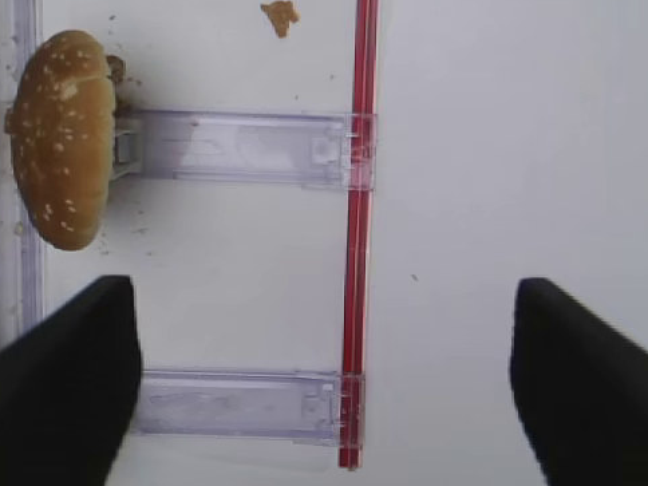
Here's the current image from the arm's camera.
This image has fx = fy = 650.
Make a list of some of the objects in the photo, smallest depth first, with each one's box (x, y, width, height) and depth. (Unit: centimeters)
- sesame burger bun: [5, 31, 110, 219]; 24.1 cm
- brown crumb: [260, 0, 40, 39]; 31.5 cm
- clear plastic rail: [115, 111, 260, 79]; 32.3 cm
- clear plastic rail: [133, 370, 208, 76]; 34.1 cm

